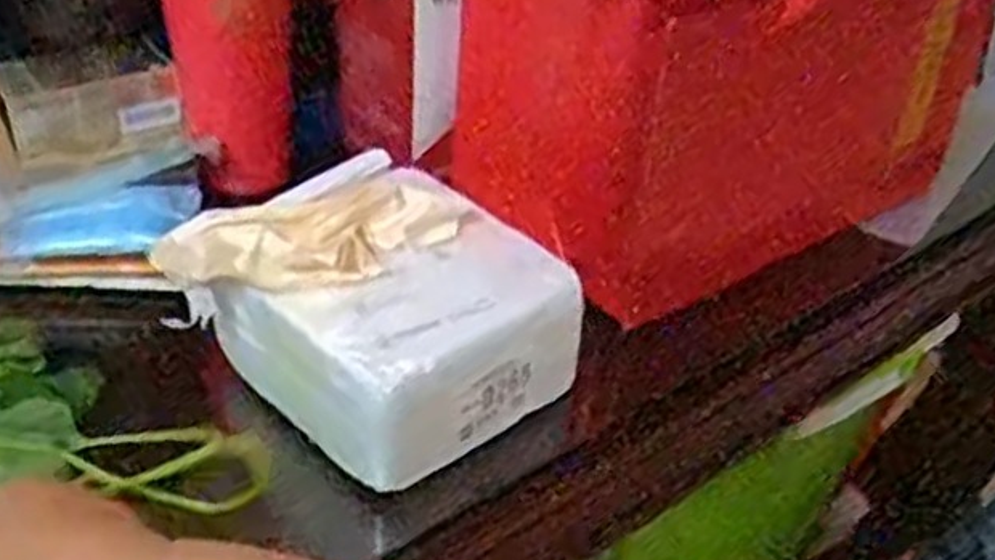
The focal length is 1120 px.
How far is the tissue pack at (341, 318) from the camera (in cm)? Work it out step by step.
Opposite edges: (205, 211), (458, 460)
True span: about 18.8 cm
Span in pixels = sqrt((458 - 205)^2 + (460 - 211)^2) = 355 px
Distance from the camera = focal length * true span / span in pixels = 1120 * 18.8 / 355 = 59.3 cm
